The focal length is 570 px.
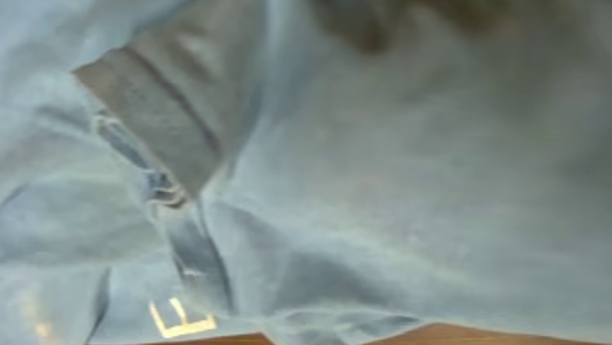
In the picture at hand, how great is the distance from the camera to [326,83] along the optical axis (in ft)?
0.601

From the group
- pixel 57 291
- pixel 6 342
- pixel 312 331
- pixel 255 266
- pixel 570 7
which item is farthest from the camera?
pixel 6 342

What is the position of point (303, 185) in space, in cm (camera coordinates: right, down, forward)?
(0.0, 0.5, 20.2)

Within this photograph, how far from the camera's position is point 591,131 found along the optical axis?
17.2 cm

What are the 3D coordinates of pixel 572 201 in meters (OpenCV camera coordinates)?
(0.089, 0.010, 0.184)

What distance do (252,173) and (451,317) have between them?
0.100 meters

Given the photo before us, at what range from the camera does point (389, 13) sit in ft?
0.571

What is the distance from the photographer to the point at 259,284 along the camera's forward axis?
24.0 cm

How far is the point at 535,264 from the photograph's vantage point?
0.200 metres

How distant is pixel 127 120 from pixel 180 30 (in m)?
0.033

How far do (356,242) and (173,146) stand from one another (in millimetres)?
82

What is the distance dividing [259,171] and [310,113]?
2.9 cm

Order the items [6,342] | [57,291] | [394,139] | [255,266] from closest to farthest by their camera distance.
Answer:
[394,139], [255,266], [57,291], [6,342]

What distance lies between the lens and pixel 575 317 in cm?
20.9

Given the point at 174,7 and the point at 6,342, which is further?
the point at 6,342

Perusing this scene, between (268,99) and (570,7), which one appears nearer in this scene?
(570,7)

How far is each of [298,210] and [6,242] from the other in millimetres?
153

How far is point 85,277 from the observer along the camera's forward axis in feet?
0.942

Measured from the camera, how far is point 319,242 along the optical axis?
0.731ft

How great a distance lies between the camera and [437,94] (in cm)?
17.6

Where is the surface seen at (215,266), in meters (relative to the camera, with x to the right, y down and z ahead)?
(-0.037, 0.039, 0.240)

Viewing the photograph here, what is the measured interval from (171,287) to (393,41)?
17.2 centimetres

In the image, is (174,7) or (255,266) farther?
(255,266)
